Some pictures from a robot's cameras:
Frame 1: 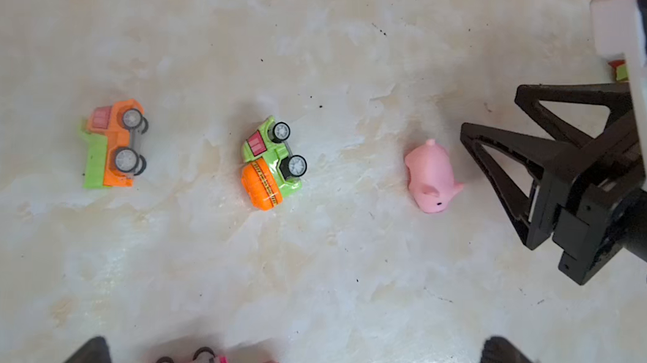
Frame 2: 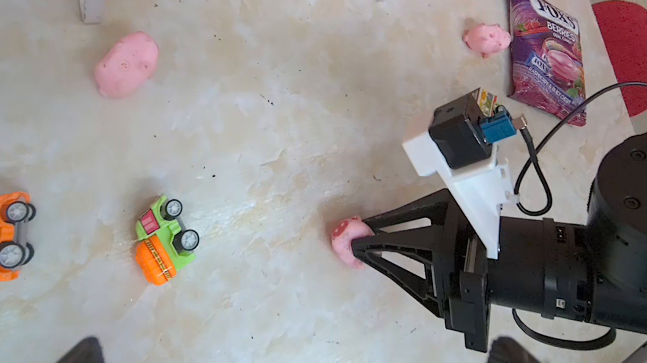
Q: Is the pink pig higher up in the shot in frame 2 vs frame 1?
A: yes
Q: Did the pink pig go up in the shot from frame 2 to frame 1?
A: no
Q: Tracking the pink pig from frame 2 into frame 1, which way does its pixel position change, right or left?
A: right
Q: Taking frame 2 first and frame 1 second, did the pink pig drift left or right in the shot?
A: right
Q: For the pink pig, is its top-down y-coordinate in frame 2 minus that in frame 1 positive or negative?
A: negative
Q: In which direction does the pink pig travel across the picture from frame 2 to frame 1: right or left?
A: right
